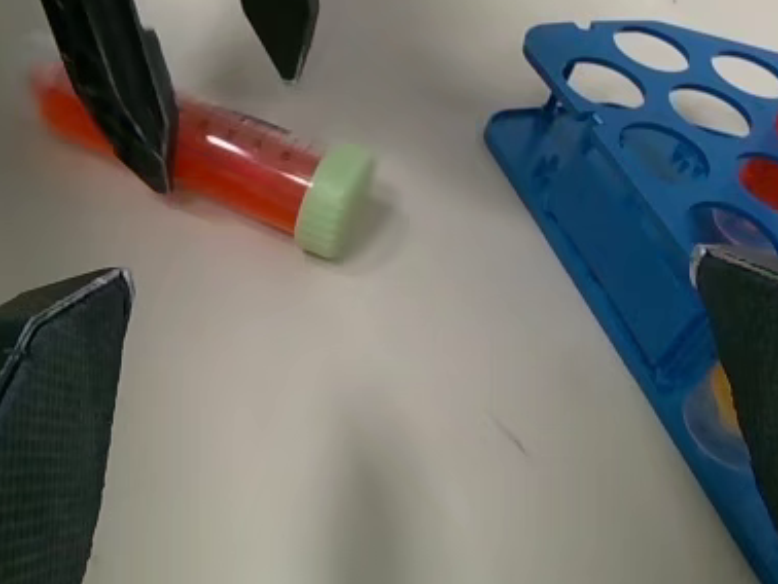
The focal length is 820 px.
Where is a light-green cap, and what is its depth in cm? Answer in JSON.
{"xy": [336, 196], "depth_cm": 22.6}
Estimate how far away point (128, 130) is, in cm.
22.1
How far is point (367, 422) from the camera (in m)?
0.205
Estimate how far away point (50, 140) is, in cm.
25.1
